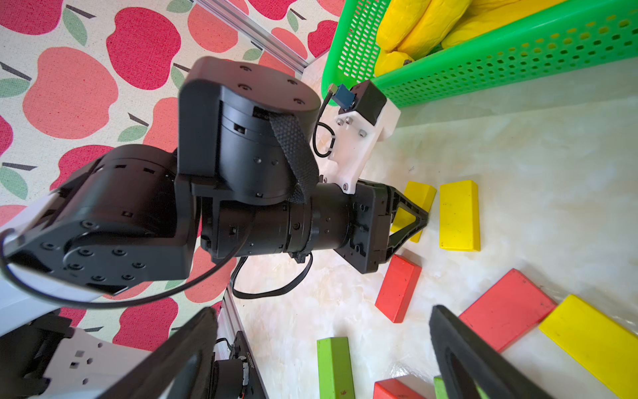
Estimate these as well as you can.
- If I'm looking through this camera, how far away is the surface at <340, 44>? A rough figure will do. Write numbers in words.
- thirty-five centimetres
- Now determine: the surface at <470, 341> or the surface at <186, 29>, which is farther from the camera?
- the surface at <186, 29>
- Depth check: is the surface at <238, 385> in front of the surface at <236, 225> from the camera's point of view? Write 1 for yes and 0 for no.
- 0
